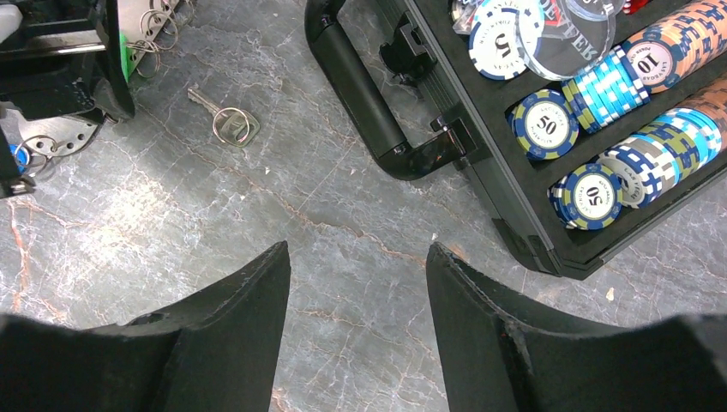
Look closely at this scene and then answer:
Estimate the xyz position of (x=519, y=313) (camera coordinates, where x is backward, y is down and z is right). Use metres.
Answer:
(-0.079, 0.023, 0.033)

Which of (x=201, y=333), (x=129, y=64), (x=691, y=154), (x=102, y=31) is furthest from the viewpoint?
(x=129, y=64)

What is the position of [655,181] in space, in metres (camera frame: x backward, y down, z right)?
(-0.206, -0.014, 0.165)

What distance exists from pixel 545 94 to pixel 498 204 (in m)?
0.07

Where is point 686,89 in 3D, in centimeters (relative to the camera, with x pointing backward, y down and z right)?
(-23.1, -7.4, 20.4)

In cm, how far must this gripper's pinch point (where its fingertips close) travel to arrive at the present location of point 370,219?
10.6

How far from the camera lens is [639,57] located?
233mm

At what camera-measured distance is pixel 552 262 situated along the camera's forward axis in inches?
8.37

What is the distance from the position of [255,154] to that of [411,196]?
0.363ft

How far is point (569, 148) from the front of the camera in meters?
0.22

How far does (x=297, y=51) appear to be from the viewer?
0.838 feet

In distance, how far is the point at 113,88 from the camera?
7.64 inches

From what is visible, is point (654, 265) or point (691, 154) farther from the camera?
point (654, 265)

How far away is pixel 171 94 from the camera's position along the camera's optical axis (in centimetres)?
24.3

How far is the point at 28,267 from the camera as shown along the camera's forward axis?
225 millimetres

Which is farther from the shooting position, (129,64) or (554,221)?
(129,64)

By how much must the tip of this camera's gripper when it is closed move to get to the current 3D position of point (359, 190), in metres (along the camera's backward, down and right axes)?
(-0.106, -0.028, 0.000)

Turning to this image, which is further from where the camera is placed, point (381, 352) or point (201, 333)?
point (381, 352)

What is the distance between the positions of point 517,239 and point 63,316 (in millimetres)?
287

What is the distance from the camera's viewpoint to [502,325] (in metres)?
0.07

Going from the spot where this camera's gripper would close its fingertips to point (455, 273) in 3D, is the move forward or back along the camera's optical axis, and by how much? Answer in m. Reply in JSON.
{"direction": "back", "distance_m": 0.041}

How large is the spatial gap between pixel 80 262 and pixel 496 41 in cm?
28.7

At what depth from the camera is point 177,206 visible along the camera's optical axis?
23.9cm

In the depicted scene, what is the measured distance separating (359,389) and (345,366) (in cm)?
1.8

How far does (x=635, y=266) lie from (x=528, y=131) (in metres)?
0.16

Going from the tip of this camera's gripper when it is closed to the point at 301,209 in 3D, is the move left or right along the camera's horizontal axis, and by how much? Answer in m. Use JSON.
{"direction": "left", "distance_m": 0.039}

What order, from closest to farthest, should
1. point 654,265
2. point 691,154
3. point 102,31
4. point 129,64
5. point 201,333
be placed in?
point 201,333
point 102,31
point 691,154
point 129,64
point 654,265
